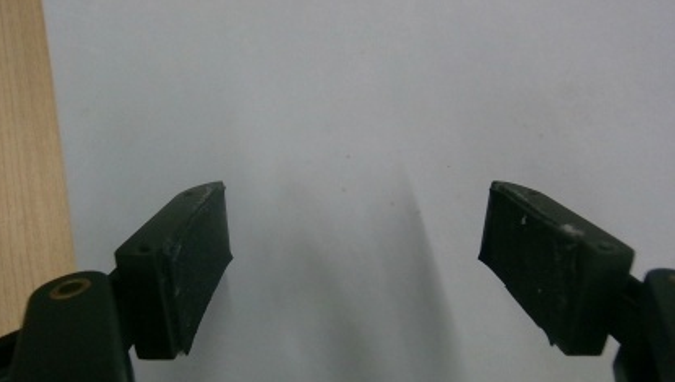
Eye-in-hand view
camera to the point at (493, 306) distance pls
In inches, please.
Approximately 5.0 in.
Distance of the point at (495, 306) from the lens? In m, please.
Roughly 0.128 m from the viewpoint.
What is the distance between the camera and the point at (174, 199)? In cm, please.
That's 8.5 cm.
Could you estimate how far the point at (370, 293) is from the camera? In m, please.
About 0.125 m from the camera.
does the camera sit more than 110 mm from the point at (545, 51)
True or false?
True.
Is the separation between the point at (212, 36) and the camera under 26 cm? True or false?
True.
